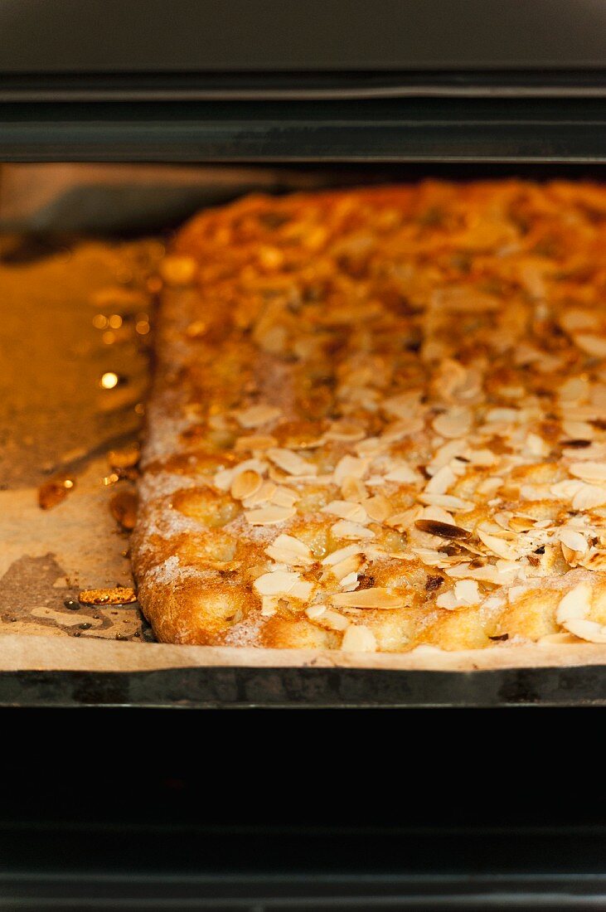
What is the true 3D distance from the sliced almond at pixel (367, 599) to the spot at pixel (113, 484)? 11.5 centimeters
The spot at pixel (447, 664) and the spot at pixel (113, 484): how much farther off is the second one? 10.9 centimeters
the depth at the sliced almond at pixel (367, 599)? 37.7 centimeters
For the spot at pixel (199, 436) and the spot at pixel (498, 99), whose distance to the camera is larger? the spot at pixel (199, 436)
